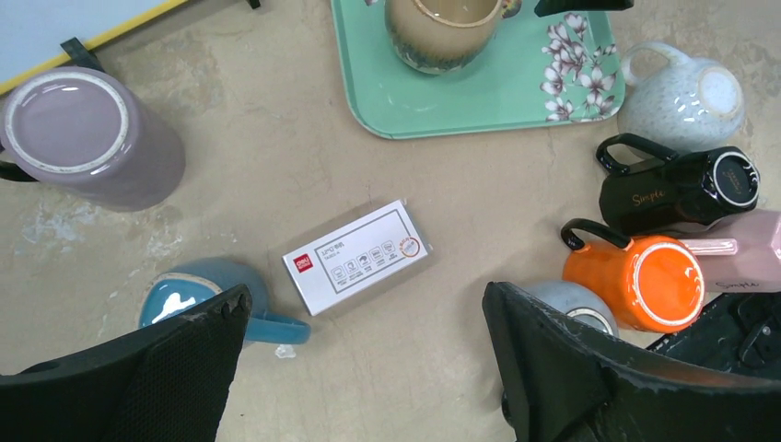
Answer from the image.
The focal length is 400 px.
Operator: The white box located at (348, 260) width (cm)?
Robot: 5.3 cm
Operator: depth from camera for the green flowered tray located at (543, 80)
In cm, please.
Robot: 42.9 cm
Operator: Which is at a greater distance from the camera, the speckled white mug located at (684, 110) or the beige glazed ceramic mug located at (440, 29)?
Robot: the speckled white mug
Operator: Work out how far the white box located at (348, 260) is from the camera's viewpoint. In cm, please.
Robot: 33.0 cm
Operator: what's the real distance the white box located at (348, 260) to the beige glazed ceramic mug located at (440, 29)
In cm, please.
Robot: 20.2 cm
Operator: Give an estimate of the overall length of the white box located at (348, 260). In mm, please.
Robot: 110 mm
